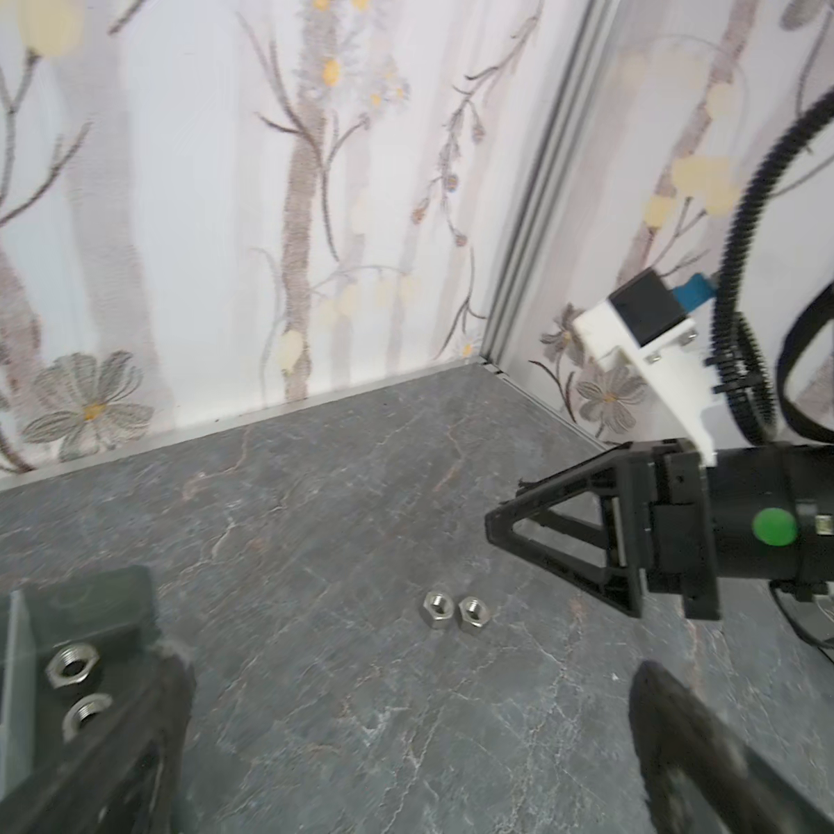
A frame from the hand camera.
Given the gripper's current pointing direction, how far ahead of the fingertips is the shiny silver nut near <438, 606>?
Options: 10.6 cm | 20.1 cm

20.1 cm

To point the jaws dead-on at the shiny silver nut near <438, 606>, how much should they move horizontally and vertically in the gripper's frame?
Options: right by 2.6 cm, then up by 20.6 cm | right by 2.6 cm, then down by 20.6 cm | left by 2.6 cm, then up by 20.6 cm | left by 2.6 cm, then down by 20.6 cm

right by 2.6 cm, then down by 20.6 cm

